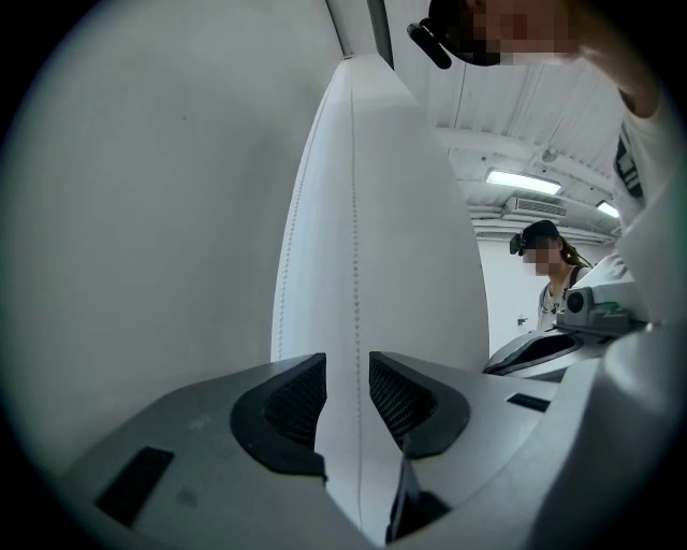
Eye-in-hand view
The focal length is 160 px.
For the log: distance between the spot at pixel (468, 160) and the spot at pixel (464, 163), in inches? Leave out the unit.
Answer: 2.6
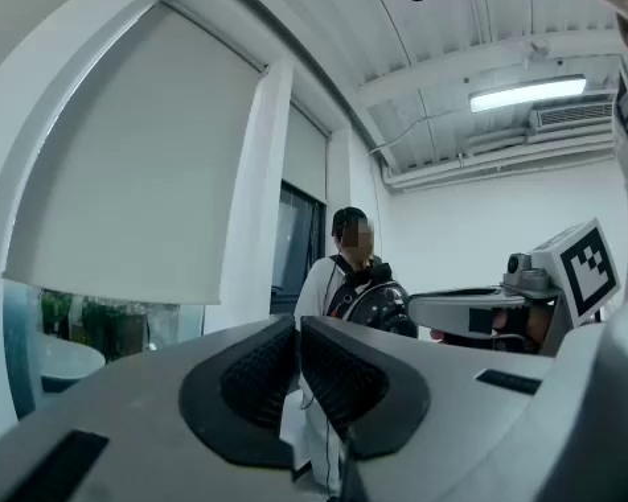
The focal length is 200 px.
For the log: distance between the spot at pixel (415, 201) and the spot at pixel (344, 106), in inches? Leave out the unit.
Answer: 67.1
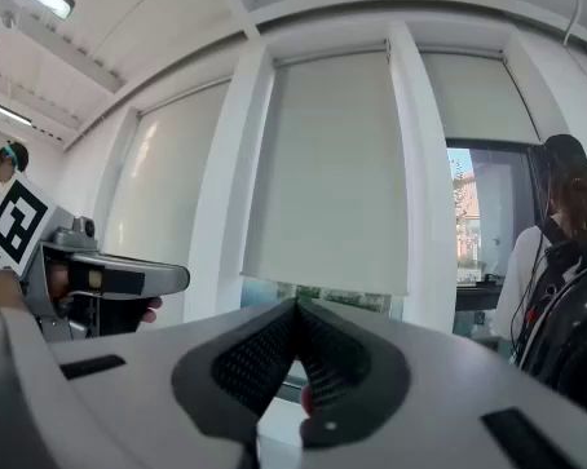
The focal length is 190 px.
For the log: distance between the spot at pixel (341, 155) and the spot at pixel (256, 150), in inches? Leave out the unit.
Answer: 18.5
